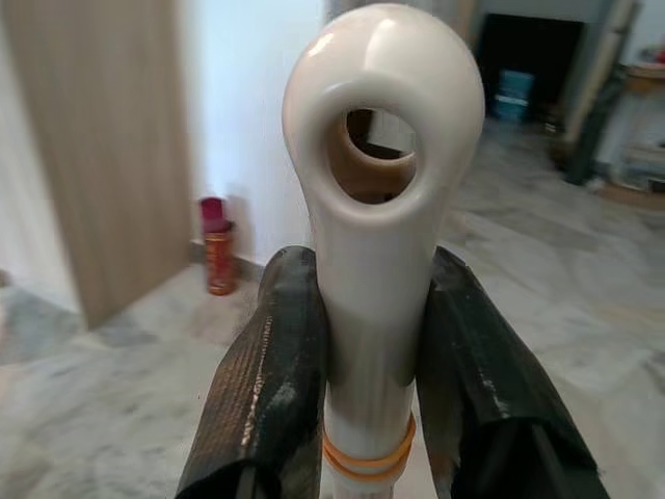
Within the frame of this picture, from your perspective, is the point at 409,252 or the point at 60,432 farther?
the point at 60,432

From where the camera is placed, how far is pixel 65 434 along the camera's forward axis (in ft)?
2.925

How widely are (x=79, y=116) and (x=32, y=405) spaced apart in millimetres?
645

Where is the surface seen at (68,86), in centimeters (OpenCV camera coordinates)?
(-56.2, -34.2, 89.1)

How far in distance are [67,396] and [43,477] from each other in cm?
17.9

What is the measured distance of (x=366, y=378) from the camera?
0.083m

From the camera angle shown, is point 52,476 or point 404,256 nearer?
point 404,256

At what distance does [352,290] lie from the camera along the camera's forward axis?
71mm

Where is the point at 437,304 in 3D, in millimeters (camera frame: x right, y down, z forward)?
(18, 10, 76)

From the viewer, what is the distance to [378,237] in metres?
0.064

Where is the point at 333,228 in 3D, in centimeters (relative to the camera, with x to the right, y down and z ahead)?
(0.0, -0.3, 6.6)

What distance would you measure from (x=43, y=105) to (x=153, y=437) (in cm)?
72.3

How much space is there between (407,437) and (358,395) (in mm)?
24

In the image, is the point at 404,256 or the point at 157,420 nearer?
the point at 404,256

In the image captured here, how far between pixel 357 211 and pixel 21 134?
107.5 centimetres

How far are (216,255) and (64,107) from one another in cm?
51.8

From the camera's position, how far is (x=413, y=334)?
79 mm

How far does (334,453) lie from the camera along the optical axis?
3.90 inches

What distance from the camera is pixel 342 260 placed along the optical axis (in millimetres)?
69

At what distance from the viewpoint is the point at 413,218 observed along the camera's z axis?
2.51 inches

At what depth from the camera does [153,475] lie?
837 millimetres
